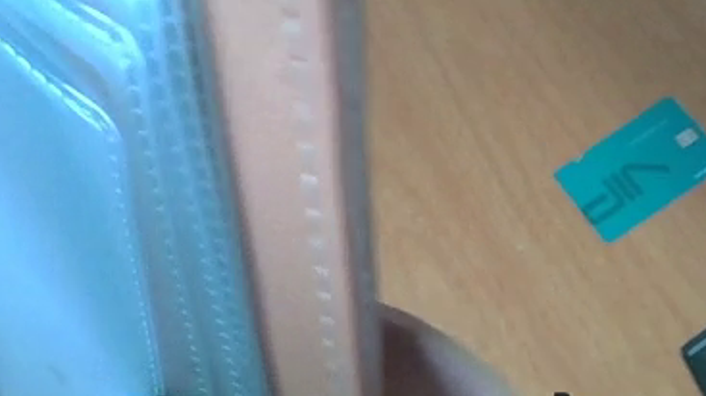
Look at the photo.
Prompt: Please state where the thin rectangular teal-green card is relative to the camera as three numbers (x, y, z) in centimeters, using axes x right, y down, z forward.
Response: (16.7, -0.2, 44.1)

